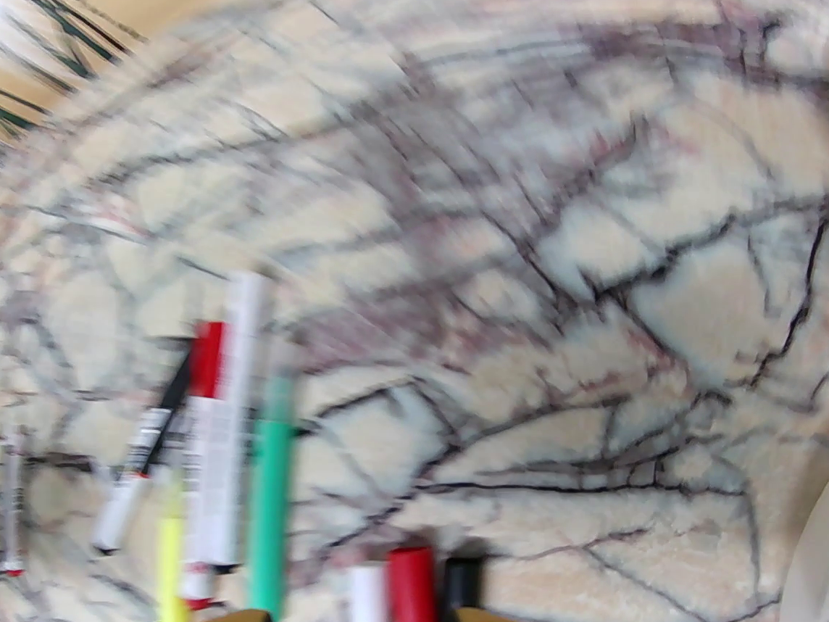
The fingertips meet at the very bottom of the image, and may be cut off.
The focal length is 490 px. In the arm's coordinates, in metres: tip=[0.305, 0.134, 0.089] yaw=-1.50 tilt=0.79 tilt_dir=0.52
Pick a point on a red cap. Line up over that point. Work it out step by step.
Red cap: at (411, 566)
Going straight down, the gripper lands at: (471, 531)
Gap right in the picture ≈ -0.019 m
Gap up in the picture ≈ -0.011 m
Picture right, in the arm's axes = (cos(yaw), sin(yaw)) = (cos(-1.50), sin(-1.50)) = (0.071, -0.997)
Picture up, in the arm's axes = (-sin(yaw), cos(yaw)) = (0.997, 0.071)
Move = gap right × picture right + gap up × picture up = -0.019 × (0.071, -0.997) + (-0.011) × (0.997, 0.071) = (-0.012, 0.018) m
Goal = tip + move = (0.305, 0.134) + (-0.012, 0.018) = (0.293, 0.152) m
Distance to move = √((-0.012)² + 0.018²) = 0.022 m
Lined up before moving (within 0.02 m)? 0.022 ≥ 0.02, so no
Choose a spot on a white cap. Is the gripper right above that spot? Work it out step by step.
White cap: at (369, 576)
Going straight down, the gripper lands at: (471, 531)
Gap right in the picture ≈ -0.036 m
Gap up in the picture ≈ -0.016 m
Picture right, in the arm's axes = (cos(yaw), sin(yaw)) = (cos(-1.50), sin(-1.50)) = (0.071, -0.997)
Picture up, in the arm's axes = (-sin(yaw), cos(yaw)) = (0.997, 0.071)
Move = gap right × picture right + gap up × picture up = -0.036 × (0.071, -0.997) + (-0.016) × (0.997, 0.071) = (-0.019, 0.035) m
Goal = tip + move = (0.305, 0.134) + (-0.019, 0.035) = (0.286, 0.169) m
Distance to move = √((-0.019)² + 0.035²) = 0.040 m
Lined up (within 0.02 m)? 0.040 ≥ 0.02, so no
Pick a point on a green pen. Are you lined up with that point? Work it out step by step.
Green pen: at (275, 424)
Going straight down, the gripper lands at: (471, 531)
Gap right in the picture ≈ -0.081 m
Gap up in the picture ≈ 0.044 m
Picture right, in the arm's axes = (cos(yaw), sin(yaw)) = (cos(-1.50), sin(-1.50)) = (0.071, -0.997)
Picture up, in the arm's axes = (-sin(yaw), cos(yaw)) = (0.997, 0.071)
Move = gap right × picture right + gap up × picture up = -0.081 × (0.071, -0.997) + 0.044 × (0.997, 0.071) = (0.038, 0.084) m
Goal = tip + move = (0.305, 0.134) + (0.038, 0.084) = (0.343, 0.218) m
Distance to move = √(0.038² + 0.084²) = 0.092 m
Lined up (within 0.02 m)? 0.092 ≥ 0.02, so no
